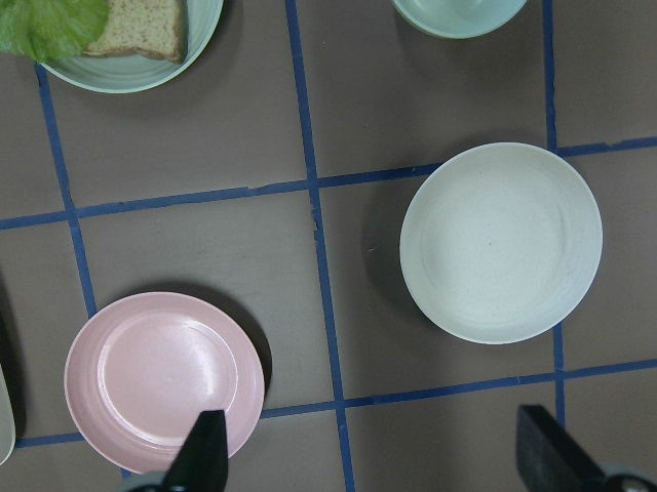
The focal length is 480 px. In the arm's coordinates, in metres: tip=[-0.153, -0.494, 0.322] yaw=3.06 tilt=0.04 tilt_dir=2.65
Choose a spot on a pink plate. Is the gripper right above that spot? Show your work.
Pink plate: at (160, 358)
Going straight down, the gripper lands at: (333, 261)
Gap right in the picture ≈ -0.185 m
Gap up in the picture ≈ -0.097 m
Picture right, in the arm's axes = (cos(yaw), sin(yaw)) = (cos(3.06), sin(3.06)) = (-0.997, 0.082)
Picture up, in the arm's axes = (-sin(yaw), cos(yaw)) = (-0.082, -0.997)
Move = gap right * picture right + gap up * picture up = -0.185 * (-0.997, 0.082) + (-0.097) * (-0.082, -0.997) = (0.192, 0.082) m
New position = tip + move = (-0.153, -0.494) + (0.192, 0.082) = (0.039, -0.412) m
Length of the move = sqrt(0.192^2 + 0.082^2) = 0.209 m
Lined up (within 0.02 m)? 0.209 >= 0.02, so no
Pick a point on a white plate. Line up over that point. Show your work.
White plate: at (500, 245)
Going straight down, the gripper lands at: (333, 261)
Gap right in the picture ≈ 0.171 m
Gap up in the picture ≈ 0.014 m
Picture right, in the arm's axes = (cos(yaw), sin(yaw)) = (cos(3.06), sin(3.06)) = (-0.997, 0.082)
Picture up, in the arm's axes = (-sin(yaw), cos(yaw)) = (-0.082, -0.997)
Move = gap right * picture right + gap up * picture up = 0.171 * (-0.997, 0.082) + 0.014 * (-0.082, -0.997) = (-0.172, 0.000) m
New position = tip + move = (-0.153, -0.494) + (-0.172, 0.000) = (-0.325, -0.494) m
Length of the move = sqrt((-0.172)^2 + 0.000^2) = 0.172 m
Already lined up (within 0.02 m)? 0.172 >= 0.02, so no
